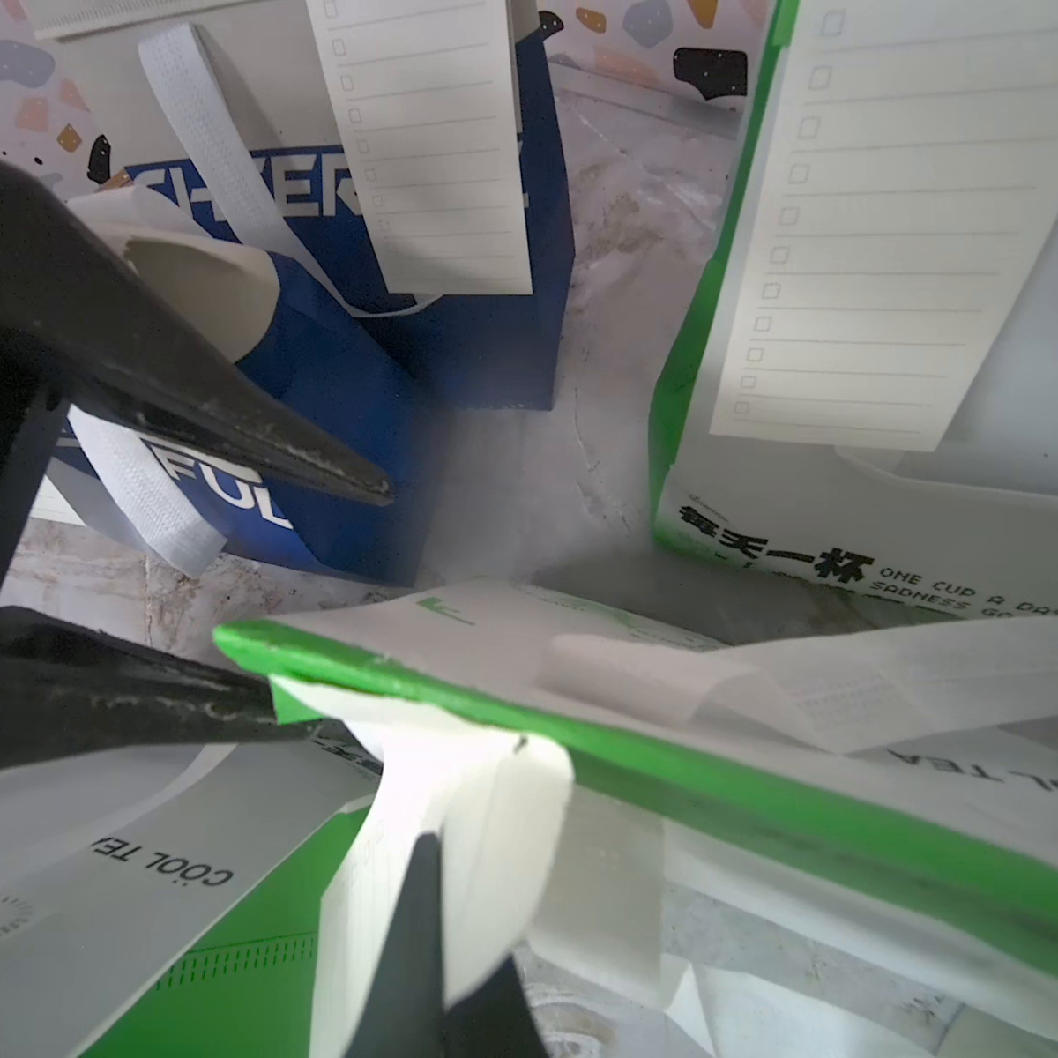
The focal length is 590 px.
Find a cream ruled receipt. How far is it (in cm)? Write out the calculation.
Pixel: (936, 104)
Edge pixels: (756, 160), (1038, 251)
Size in pixels = sqrt((1038 - 756)**2 + (251 - 160)**2) = 296 px
Physical size ~ 7.5 cm
Depth = focal length * physical size / size in pixels = 590 * 7.5 / 296 = 14.9 cm
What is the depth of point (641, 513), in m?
0.356
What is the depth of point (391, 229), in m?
0.252
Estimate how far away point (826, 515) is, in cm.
24.3
